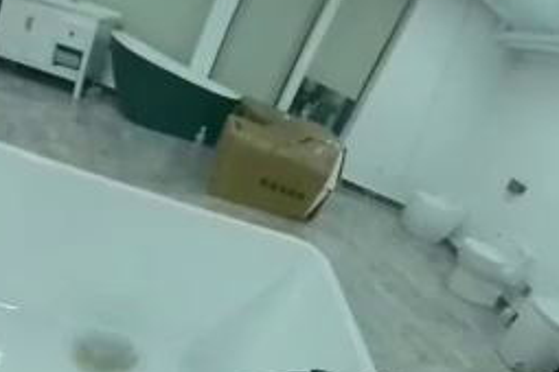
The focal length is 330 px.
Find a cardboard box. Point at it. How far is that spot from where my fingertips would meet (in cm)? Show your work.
Where the fingertips would meet: at (319, 363), depth ≈ 11.0 cm
Cardboard box: at (275, 160), depth ≈ 222.9 cm
Ahead = object depth − fingertip depth = 222.9 − 11.0 = 211.9 cm
Right of the fingertips ≈ -15.5 cm
Down from the fingertips ≈ -40.0 cm
Distance = √(ahead² + right² + down²) = √(211.9² + (-15.5)² + (-40.0)²) = 216.2 cm
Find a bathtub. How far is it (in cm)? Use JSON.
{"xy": [47, 294], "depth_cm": 77.8}
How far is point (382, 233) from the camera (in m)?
3.220
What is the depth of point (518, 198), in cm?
314.4
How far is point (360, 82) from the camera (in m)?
3.706
